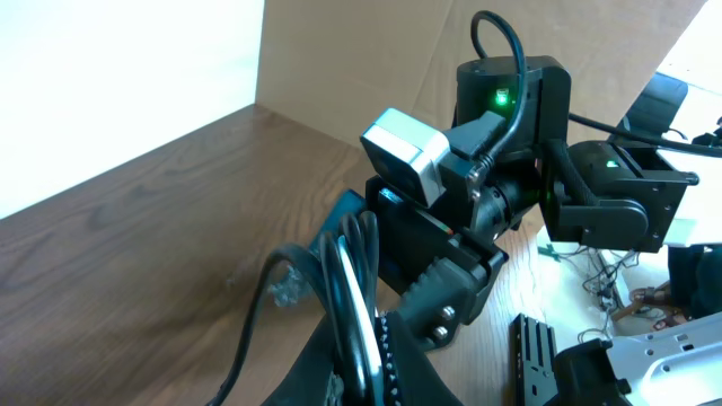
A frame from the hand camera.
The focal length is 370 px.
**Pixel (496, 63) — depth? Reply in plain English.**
Around 246 mm.

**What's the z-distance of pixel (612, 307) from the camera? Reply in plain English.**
That's 2134 mm.

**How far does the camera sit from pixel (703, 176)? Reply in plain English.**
Roughly 236 mm.

